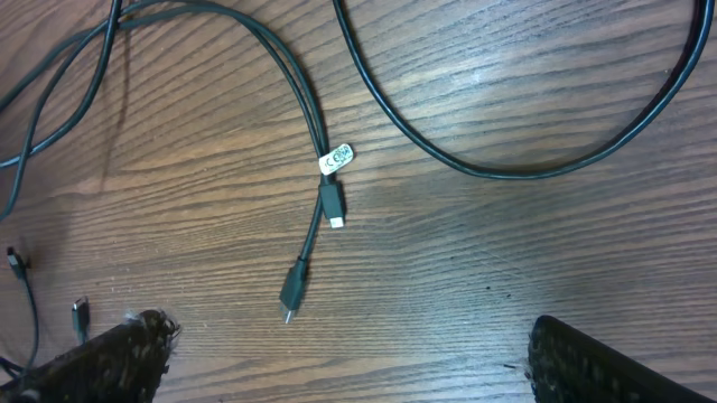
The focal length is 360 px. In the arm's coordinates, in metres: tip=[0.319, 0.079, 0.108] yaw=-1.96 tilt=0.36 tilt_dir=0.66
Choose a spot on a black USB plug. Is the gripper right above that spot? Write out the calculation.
Black USB plug: pixel (295, 284)
Where the gripper would land: (422, 213)
Error right in the picture ≈ -0.080 m
Error up in the picture ≈ -0.055 m
Picture right, in the arm's axes = (cos(yaw), sin(yaw)) = (cos(-1.96), sin(-1.96)) = (-0.379, -0.925)
Picture up, in the arm's axes = (-sin(yaw), cos(yaw)) = (0.925, -0.379)
Move = error right × picture right + error up × picture up = -0.080 × (-0.379, -0.925) + (-0.055) × (0.925, -0.379) = (-0.021, 0.095) m
Goal = tip + move = (0.319, 0.079) + (-0.021, 0.095) = (0.298, 0.174) m
Distance to move = √((-0.021)² + 0.095²) = 0.097 m
Lined up (within 0.02 m)? 0.097 ≥ 0.02, so no
